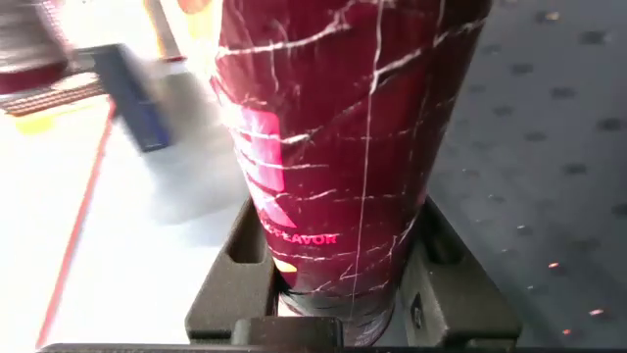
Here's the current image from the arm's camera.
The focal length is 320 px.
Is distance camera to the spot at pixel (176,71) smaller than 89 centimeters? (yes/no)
yes
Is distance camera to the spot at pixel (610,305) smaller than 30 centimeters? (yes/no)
yes
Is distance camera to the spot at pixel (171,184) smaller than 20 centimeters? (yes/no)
no
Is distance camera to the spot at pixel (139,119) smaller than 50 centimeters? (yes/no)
yes
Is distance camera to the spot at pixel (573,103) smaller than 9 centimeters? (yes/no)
no
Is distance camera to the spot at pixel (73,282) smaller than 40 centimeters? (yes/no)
yes
